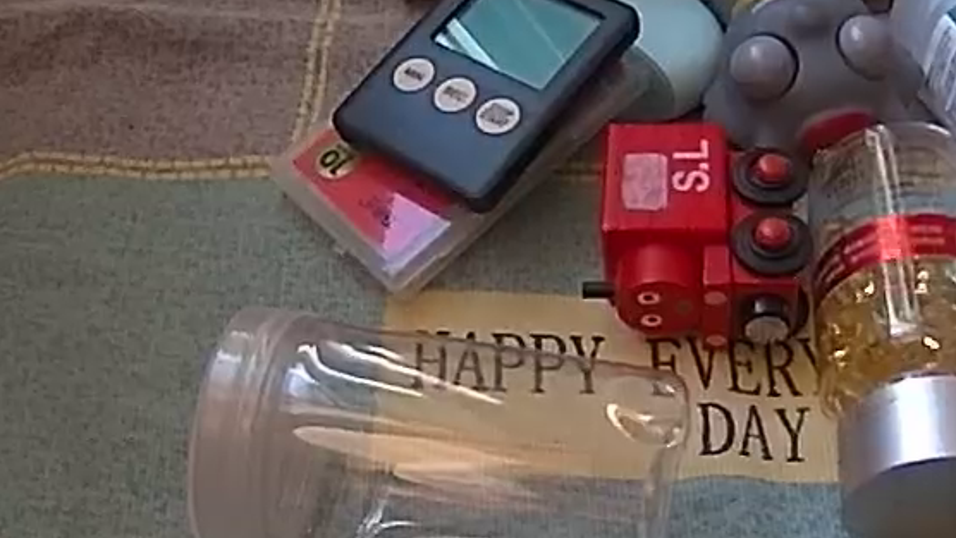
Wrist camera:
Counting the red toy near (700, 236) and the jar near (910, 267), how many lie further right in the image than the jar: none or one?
None
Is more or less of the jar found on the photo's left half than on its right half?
Less
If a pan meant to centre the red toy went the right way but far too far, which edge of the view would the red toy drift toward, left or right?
Left
